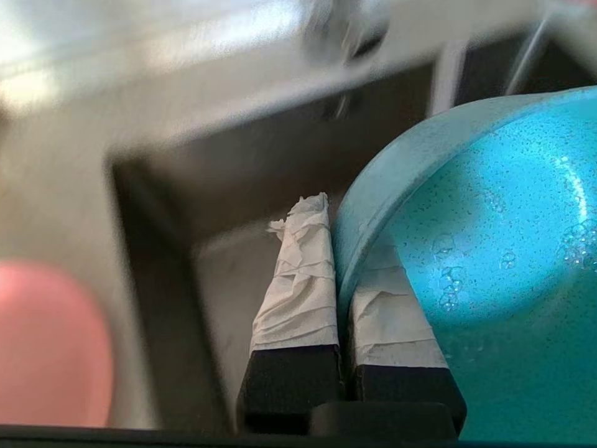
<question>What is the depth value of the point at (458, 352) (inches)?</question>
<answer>6.0 in.</answer>
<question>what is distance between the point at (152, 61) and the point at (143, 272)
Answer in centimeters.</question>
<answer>22.7 cm.</answer>
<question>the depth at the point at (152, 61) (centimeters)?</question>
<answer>42.6 cm.</answer>
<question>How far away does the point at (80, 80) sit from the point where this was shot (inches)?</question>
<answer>16.2 in.</answer>
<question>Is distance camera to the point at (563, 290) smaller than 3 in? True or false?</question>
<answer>False.</answer>
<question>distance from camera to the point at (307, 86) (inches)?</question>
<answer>16.5 in.</answer>
